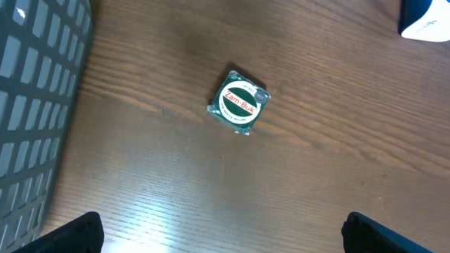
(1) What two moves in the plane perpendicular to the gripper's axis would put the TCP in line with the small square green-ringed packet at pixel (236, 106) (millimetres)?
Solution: To center the small square green-ringed packet at pixel (236, 106) on the tool axis, the gripper moves 21 millimetres right and 33 millimetres down.
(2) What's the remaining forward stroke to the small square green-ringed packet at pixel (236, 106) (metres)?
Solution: Counting only the direction the gripper points, the small square green-ringed packet at pixel (236, 106) is ahead of the jaw tips by 0.239 metres.
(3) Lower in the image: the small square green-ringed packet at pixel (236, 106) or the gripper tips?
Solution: In the image, the gripper tips appear lower than the small square green-ringed packet at pixel (236, 106).
